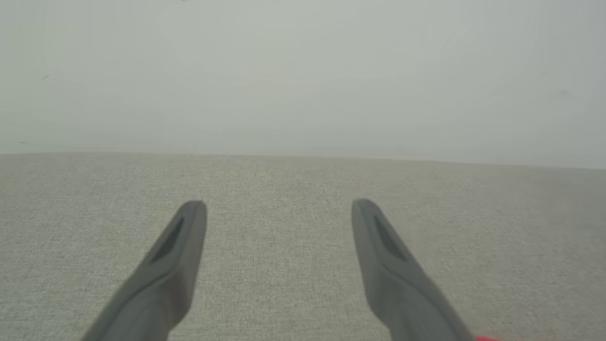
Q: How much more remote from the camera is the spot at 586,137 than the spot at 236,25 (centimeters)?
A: 15.6 centimetres
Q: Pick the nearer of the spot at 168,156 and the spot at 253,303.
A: The spot at 253,303
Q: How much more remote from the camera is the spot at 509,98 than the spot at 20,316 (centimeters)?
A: 41.9 centimetres
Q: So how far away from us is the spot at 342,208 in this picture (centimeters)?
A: 36.2 centimetres
